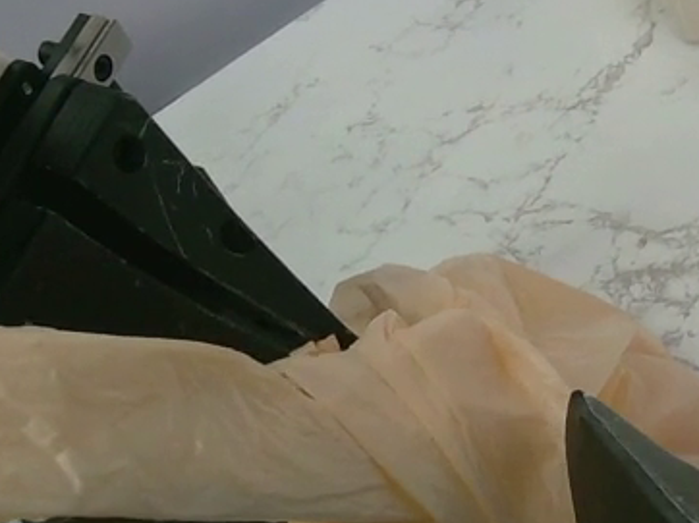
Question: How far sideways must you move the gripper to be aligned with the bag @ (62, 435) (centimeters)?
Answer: Close to 4.1 centimetres left.

